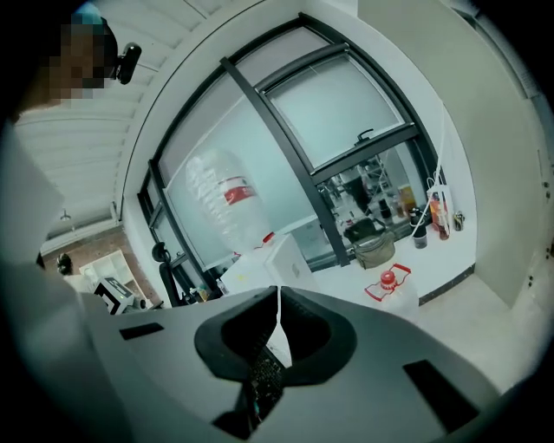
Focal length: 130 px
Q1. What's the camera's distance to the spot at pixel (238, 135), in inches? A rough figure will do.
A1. 38 inches.

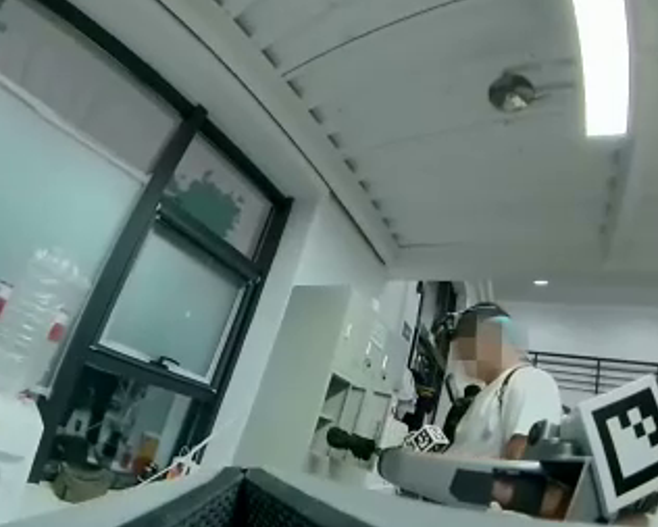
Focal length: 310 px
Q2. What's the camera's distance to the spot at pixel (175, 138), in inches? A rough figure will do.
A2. 64 inches.

